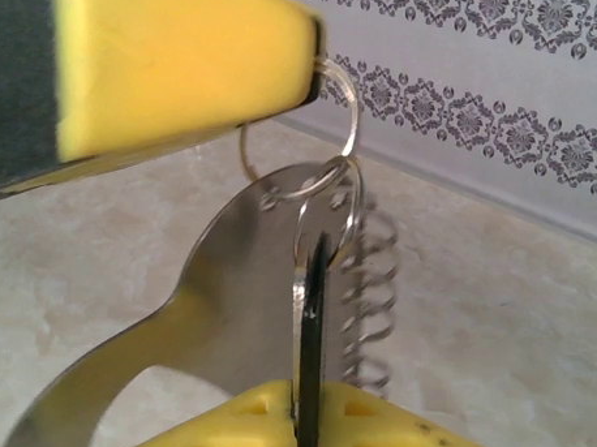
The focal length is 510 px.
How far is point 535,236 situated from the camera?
21.02 inches

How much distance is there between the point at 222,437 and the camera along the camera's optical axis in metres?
0.072

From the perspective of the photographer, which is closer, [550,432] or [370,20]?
[550,432]

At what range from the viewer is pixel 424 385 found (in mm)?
409

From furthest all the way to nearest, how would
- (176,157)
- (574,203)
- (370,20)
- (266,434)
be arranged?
(176,157)
(370,20)
(574,203)
(266,434)

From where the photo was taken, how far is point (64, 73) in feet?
0.228

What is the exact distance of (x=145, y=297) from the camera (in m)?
0.491

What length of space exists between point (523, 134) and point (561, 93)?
0.061m

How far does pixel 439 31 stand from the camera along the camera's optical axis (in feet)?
1.801

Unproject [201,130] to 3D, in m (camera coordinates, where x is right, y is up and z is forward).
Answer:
(-0.015, 0.014, 0.079)

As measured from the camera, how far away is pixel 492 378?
41.0 centimetres

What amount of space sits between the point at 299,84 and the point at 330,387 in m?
0.051

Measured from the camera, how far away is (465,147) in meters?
0.602

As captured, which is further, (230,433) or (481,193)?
(481,193)

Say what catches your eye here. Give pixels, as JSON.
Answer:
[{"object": "key", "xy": [312, 317]}, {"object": "coiled chain-like strand", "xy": [370, 291]}, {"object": "keyring", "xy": [344, 121]}, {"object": "flat silvery plate", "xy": [188, 330]}]

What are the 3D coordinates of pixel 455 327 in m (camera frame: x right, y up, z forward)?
(0.138, -0.092, 0.450)

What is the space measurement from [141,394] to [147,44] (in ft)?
1.287
